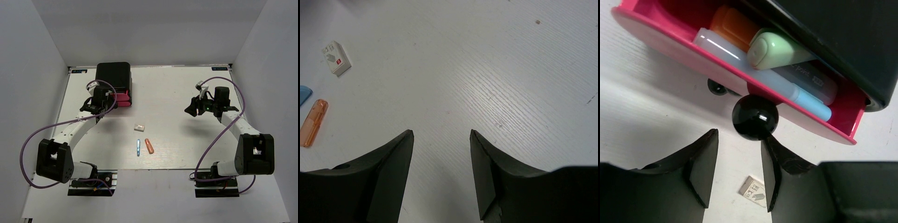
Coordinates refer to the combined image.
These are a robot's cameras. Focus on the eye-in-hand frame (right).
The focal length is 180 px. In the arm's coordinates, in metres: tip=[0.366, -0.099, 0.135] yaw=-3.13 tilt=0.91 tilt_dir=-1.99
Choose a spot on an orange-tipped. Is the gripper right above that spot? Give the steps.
Orange-tipped: at (732, 26)
Where the gripper would land: (700, 118)
Gap right in the picture ≈ -0.016 m (measured in the arm's xy plane; from this camera angle, the point appears right of the landing spot)
Gap up in the picture ≈ 0.075 m
Picture right, in the arm's axes = (cos(yaw), sin(yaw)) = (cos(-3.13), sin(-3.13)) = (-1.000, -0.012)
Picture up, in the arm's axes = (-sin(yaw), cos(yaw)) = (0.012, -1.000)
Move = gap right × picture right + gap up × picture up = -0.016 × (-1.000, -0.012) + 0.075 × (0.012, -1.000) = (0.017, -0.075) m
Goal = tip + move = (0.366, -0.099) + (0.017, -0.075) = (0.383, -0.174) m
Length of the move = √(0.017² + (-0.075)²) = 0.077 m
Lined up (within 0.02 m)? 0.077 ≥ 0.02, so no
